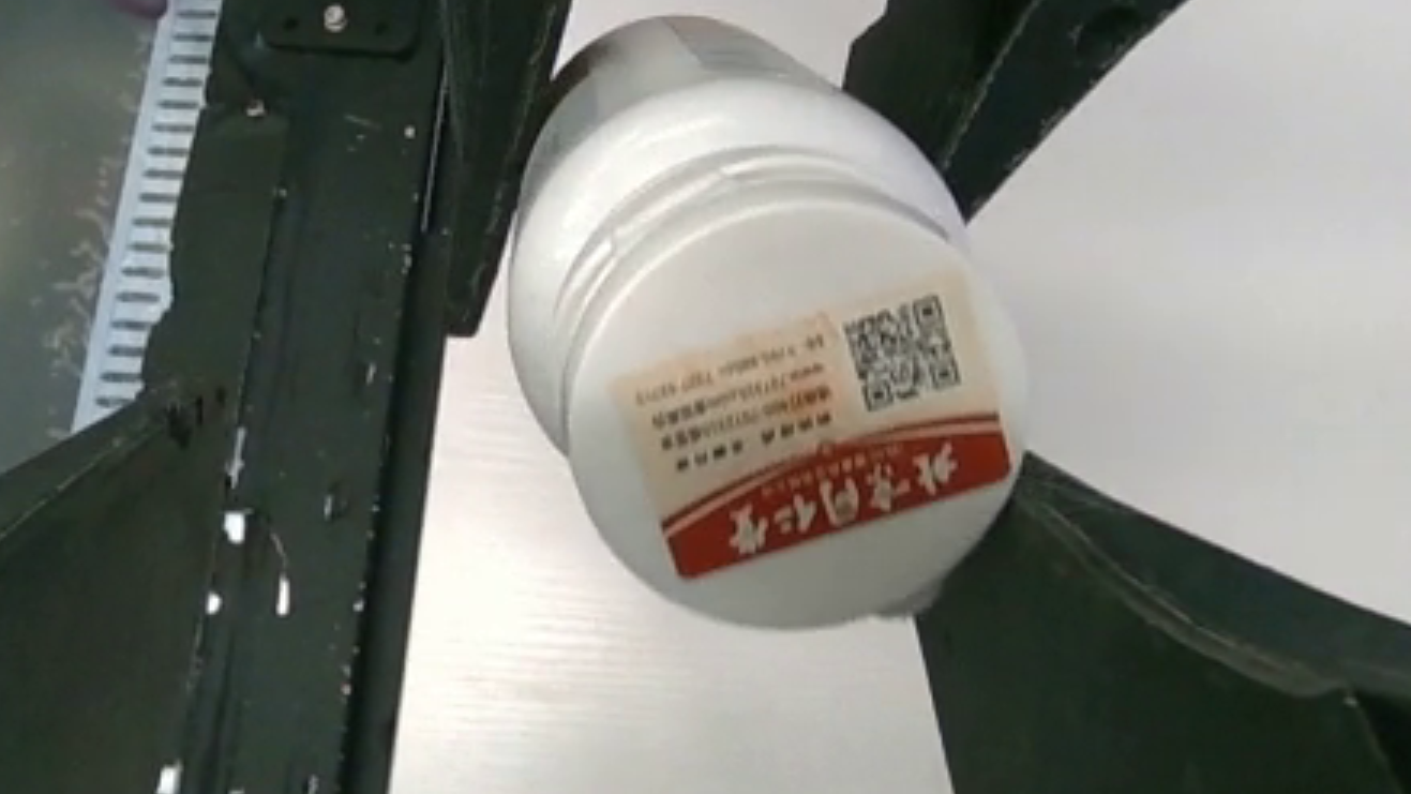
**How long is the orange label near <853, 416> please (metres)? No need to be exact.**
0.03 m

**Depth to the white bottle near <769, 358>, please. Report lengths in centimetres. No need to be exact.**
10 cm

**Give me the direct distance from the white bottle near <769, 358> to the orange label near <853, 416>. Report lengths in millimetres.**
9 mm

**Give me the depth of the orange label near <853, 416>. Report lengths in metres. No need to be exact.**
0.11 m

